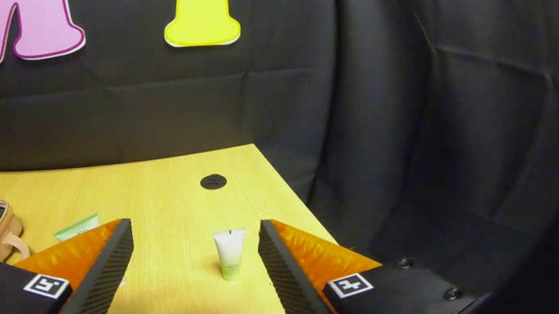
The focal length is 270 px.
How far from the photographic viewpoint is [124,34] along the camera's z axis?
1.212 feet

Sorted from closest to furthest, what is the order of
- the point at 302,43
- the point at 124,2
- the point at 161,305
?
the point at 161,305, the point at 124,2, the point at 302,43

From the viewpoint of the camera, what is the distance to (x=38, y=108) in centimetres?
35.4

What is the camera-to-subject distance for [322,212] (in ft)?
2.96

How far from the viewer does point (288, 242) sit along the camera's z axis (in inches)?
5.07

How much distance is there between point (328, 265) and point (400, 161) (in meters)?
0.65

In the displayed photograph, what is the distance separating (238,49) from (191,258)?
475 mm

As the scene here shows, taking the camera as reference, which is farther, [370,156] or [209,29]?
[370,156]

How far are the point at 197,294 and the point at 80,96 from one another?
463 mm

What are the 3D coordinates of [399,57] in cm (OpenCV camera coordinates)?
(32.4, -25.1, 57.6)

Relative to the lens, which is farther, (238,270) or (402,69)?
(402,69)

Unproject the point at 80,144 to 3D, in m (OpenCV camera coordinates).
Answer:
(-0.442, -0.014, 0.466)

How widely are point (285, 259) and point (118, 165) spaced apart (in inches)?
23.21

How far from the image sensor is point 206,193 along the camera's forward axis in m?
0.51

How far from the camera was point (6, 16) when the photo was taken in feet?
0.65

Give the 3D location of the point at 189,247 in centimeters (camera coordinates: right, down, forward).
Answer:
(-12.8, 16.6, 37.7)

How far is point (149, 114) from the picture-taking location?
0.51 meters

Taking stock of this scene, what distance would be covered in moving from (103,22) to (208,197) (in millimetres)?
434

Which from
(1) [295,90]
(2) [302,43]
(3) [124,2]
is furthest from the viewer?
(1) [295,90]

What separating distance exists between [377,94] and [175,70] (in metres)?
0.51

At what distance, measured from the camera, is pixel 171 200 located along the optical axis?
0.47m

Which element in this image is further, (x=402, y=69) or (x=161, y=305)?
(x=402, y=69)

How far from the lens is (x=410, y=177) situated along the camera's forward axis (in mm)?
668
